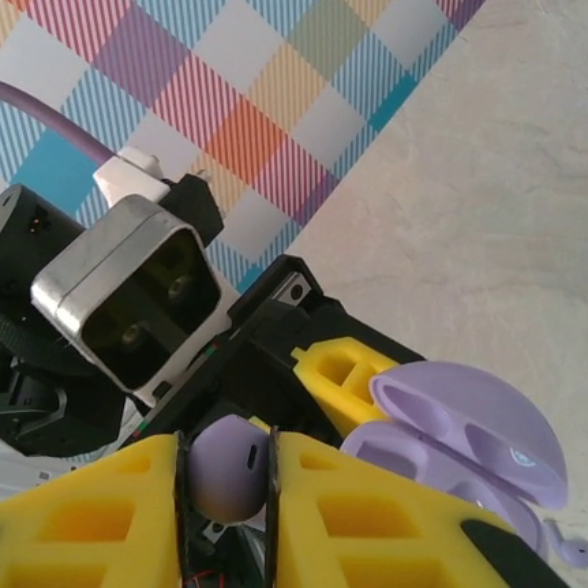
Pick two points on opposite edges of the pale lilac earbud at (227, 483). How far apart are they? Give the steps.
Actual size ≈ 1.7 cm
Edges: (226, 524), (229, 415)
Apparent size = √((229 - 226)² + (524 - 415)²) = 109 px
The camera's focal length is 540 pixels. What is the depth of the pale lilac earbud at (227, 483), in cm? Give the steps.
Depth = focal length × actual size / apparent size = 540 × 1.7 / 109 = 8.4 cm
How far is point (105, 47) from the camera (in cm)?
62.3
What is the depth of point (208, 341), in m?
0.194
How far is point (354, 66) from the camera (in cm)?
72.8
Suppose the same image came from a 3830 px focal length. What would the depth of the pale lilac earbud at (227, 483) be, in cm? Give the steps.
Depth = focal length × actual size / apparent size = 3830 × 1.7 / 109 = 59.7 cm
